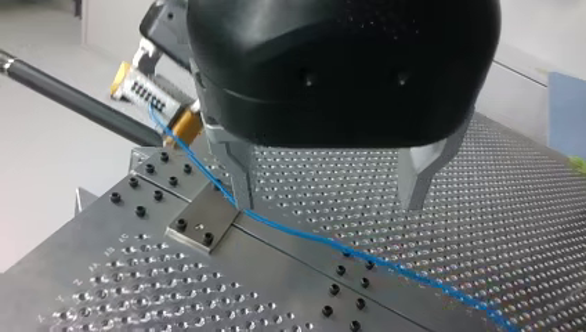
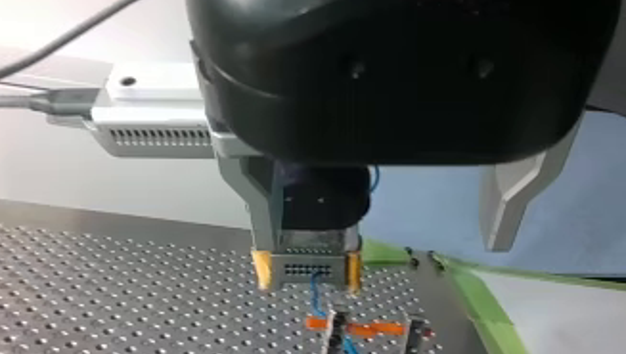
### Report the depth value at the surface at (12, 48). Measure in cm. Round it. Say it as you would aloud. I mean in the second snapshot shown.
one hundred two centimetres

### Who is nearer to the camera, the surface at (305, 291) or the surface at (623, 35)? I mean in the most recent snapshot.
the surface at (305, 291)

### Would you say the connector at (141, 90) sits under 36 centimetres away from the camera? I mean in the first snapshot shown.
yes

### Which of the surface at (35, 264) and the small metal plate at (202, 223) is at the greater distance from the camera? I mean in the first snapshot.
the small metal plate at (202, 223)

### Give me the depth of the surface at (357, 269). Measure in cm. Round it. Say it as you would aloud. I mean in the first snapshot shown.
forty-eight centimetres

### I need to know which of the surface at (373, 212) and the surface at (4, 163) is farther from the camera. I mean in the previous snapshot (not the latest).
the surface at (4, 163)

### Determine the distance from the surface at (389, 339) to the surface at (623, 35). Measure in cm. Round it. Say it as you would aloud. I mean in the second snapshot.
eighty-five centimetres

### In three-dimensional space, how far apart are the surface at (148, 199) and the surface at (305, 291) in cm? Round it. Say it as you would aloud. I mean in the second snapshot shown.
sixty-six centimetres

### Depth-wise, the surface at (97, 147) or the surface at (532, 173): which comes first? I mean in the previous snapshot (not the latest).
the surface at (532, 173)

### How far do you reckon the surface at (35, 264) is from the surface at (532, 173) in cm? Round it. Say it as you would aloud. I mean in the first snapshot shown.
eighty-seven centimetres

